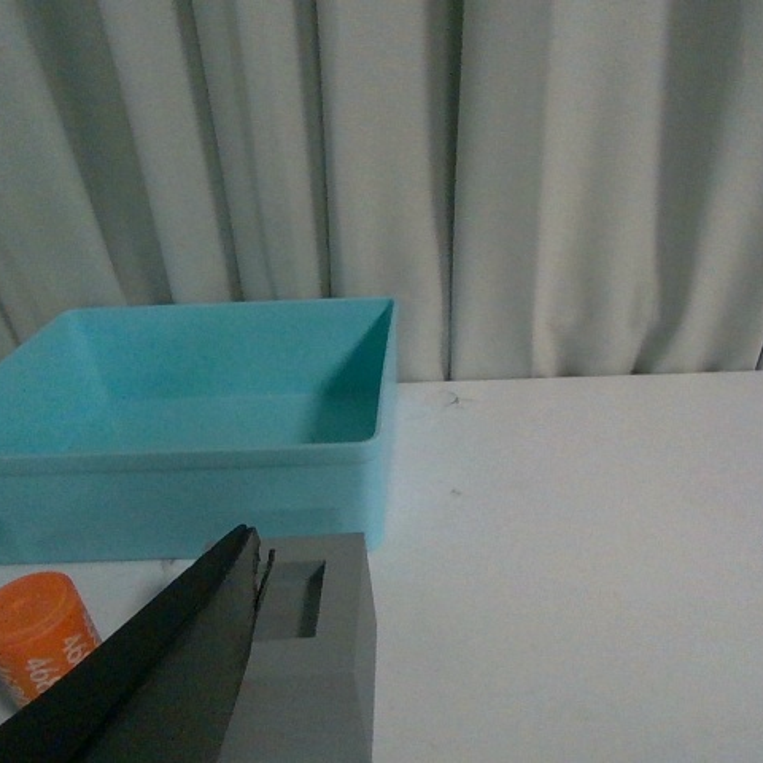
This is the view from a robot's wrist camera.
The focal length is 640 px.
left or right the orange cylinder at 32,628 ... left
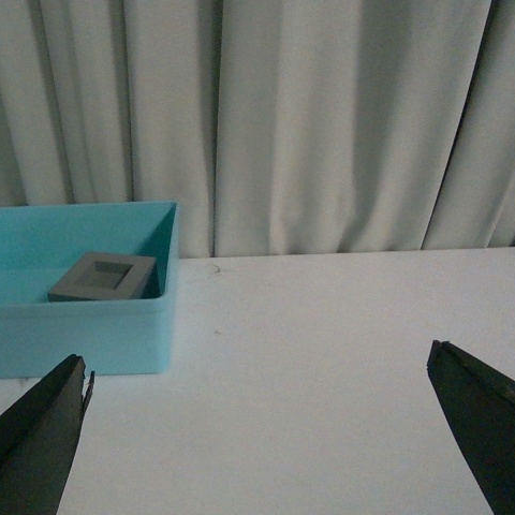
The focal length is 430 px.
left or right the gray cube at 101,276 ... left
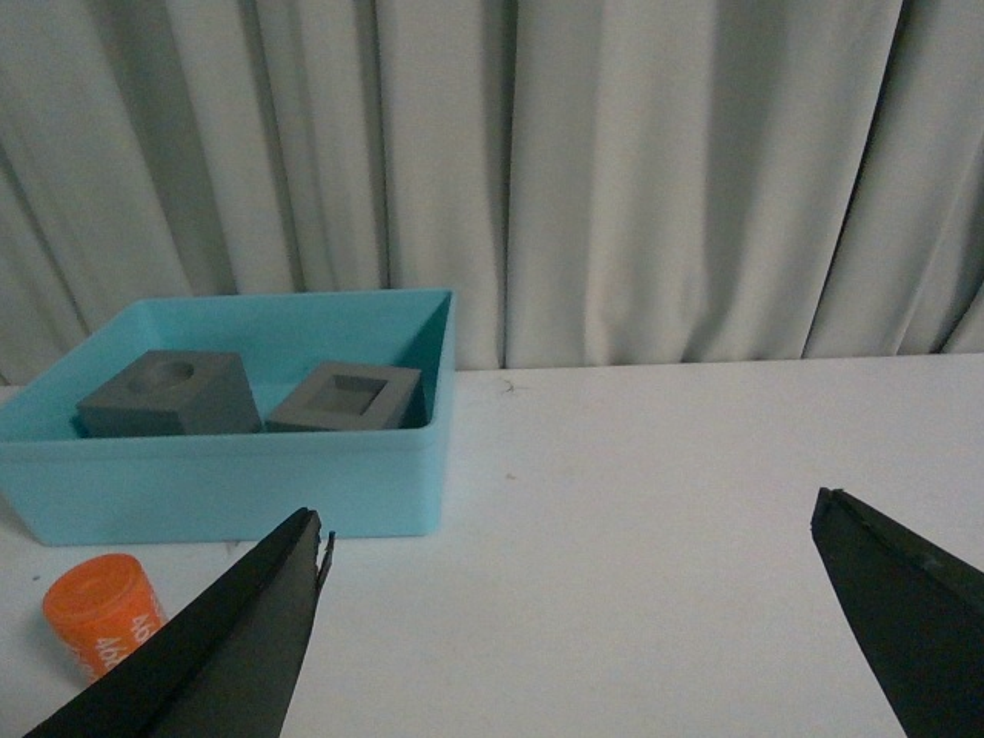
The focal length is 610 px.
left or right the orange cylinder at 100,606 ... left
